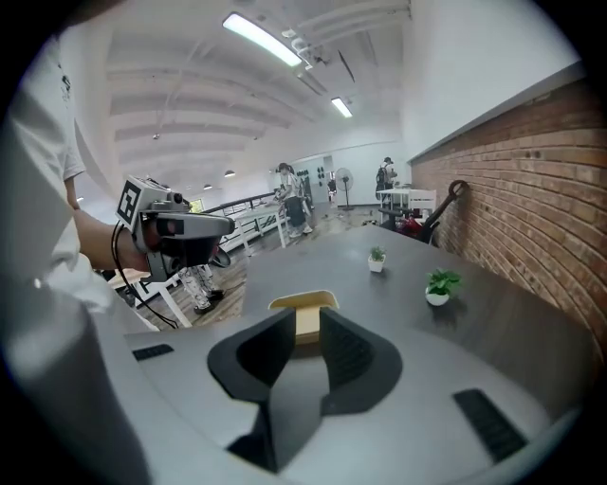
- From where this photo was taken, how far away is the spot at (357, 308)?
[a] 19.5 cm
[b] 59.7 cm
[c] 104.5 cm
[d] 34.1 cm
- d
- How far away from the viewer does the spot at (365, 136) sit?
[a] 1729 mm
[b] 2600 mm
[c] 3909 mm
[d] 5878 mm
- c
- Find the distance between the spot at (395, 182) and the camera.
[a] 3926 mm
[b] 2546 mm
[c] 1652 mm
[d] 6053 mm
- a
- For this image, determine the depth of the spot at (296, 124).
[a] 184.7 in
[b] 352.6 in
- a
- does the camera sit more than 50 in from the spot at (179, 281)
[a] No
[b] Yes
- b
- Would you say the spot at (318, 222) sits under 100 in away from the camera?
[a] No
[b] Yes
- a
